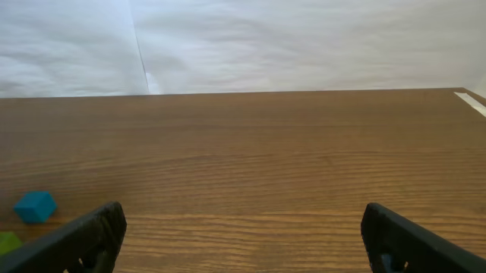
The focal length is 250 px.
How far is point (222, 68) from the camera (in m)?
0.598
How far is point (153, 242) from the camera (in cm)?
27.9
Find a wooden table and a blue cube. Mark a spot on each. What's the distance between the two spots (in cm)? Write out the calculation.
Wooden table: at (288, 152), depth ≈ 41.8 cm
Blue cube: at (35, 205), depth ≈ 29.8 cm
Offset across the image ≈ 33.4 cm
Depth offset = 41.8 - 29.8 = 12.0 cm
Distance = √(offset across the image² + depth offset²) = √(33.4² + 12.0²) = 35.5 cm
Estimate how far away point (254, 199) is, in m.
0.332
